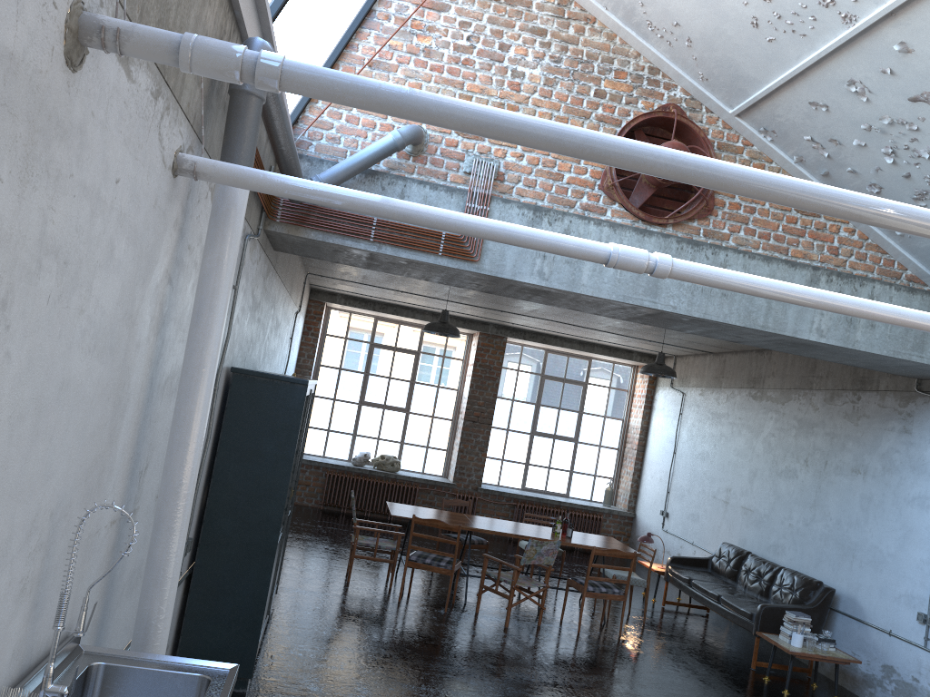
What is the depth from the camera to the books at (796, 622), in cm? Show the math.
Edges: (782, 621), (811, 623)
Real size across the line of sight: about 30.6 cm
Size in the image = sqrt((811 - 782)^2 + (623 - 621)^2) = 29 px
Focal length: about 810 px
Depth = focal length * real size / size in the image = 810 * 30.6 / 29 = 854.7 cm
